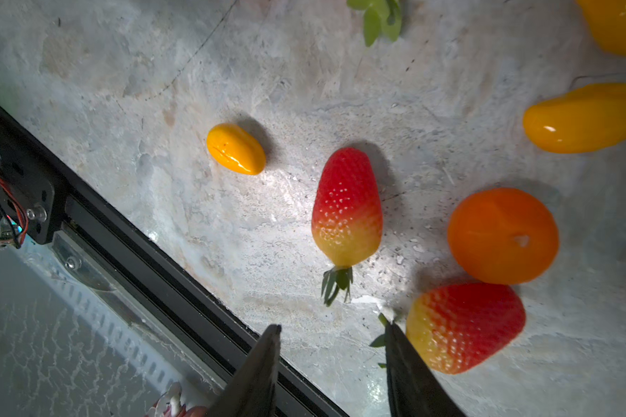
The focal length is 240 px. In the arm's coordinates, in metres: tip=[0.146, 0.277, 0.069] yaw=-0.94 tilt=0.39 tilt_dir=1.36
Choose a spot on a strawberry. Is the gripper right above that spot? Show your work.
Strawberry: pixel (346, 212)
Where the gripper would land: (353, 274)
Offset right in the image ~ -0.001 m
Offset up in the image ~ 0.041 m
Image right, in the arm's axes = (cos(yaw), sin(yaw)) = (cos(-0.94), sin(-0.94)) = (0.590, -0.808)
Image up, in the arm's axes = (-sin(yaw), cos(yaw)) = (0.808, 0.590)
Move = offset right * image right + offset up * image up = -0.001 * (0.590, -0.808) + 0.041 * (0.808, 0.590) = (0.033, 0.025) m
Goal = tip + move = (0.146, 0.277) + (0.033, 0.025) = (0.179, 0.302) m
Distance to move = sqrt(0.033**2 + 0.025**2) = 0.041 m
Lined up (within 0.02 m)? 0.041 >= 0.02, so no
